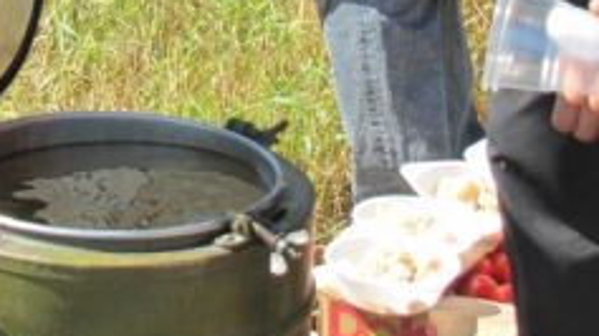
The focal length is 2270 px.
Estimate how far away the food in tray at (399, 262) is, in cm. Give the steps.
Edge pixels: (361, 261), (446, 268)
Actual span ≈ 13.1 cm
Apparent span = √((446 − 361)² + (268 − 261)²) = 85 px
Depth = focal length × actual span ÷ apparent span = 2270 × 13.1 ÷ 85 = 349.8 cm
